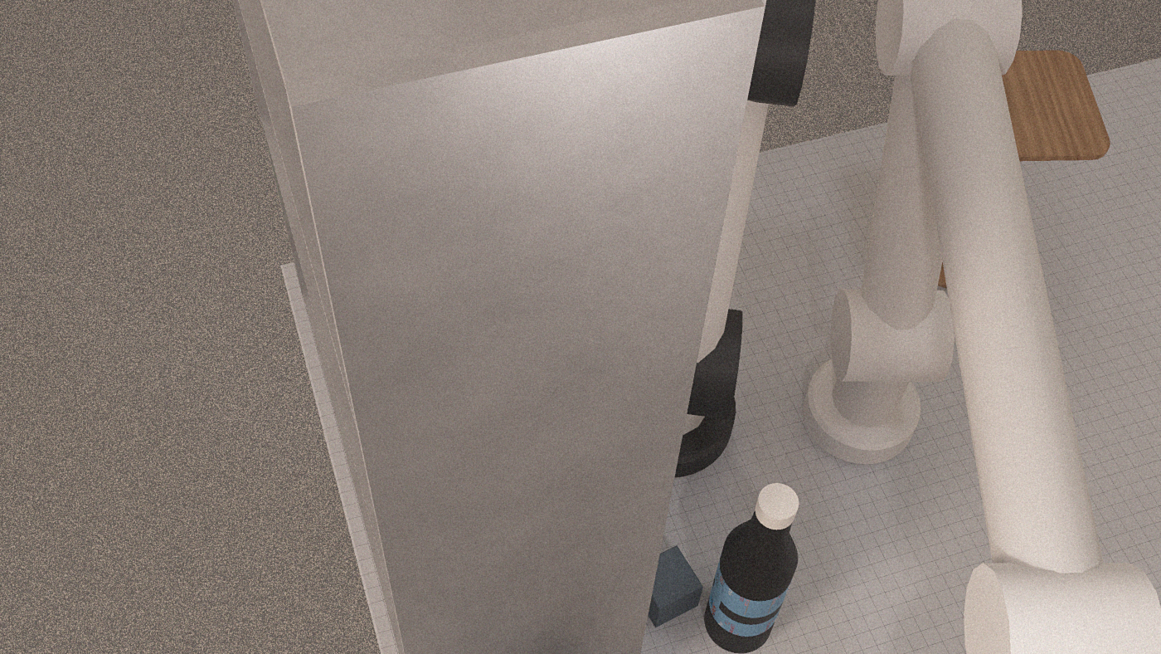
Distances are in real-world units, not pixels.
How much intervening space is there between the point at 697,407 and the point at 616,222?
1.985 feet

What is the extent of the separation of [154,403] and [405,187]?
6.467 feet

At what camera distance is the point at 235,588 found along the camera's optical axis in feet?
7.131

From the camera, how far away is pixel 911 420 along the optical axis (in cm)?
126.3

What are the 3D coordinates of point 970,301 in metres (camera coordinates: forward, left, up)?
(0.885, -0.258, 0.017)

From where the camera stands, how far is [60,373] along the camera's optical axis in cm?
239.2

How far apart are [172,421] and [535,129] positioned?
1.966 meters

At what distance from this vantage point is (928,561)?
4.004ft

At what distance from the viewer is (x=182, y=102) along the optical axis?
2.769 m

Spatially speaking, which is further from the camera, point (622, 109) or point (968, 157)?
point (968, 157)

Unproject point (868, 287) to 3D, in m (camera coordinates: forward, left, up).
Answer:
(1.148, -0.247, 0.034)

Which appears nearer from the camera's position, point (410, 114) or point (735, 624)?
point (410, 114)

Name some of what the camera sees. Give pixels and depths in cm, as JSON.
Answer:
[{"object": "block", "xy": [673, 588], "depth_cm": 115.0}]

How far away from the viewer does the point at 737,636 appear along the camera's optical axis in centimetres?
113.6

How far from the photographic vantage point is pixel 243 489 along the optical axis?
7.461 feet

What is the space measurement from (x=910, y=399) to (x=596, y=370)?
2.191 feet

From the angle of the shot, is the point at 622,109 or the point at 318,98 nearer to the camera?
the point at 318,98

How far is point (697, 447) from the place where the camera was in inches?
48.78
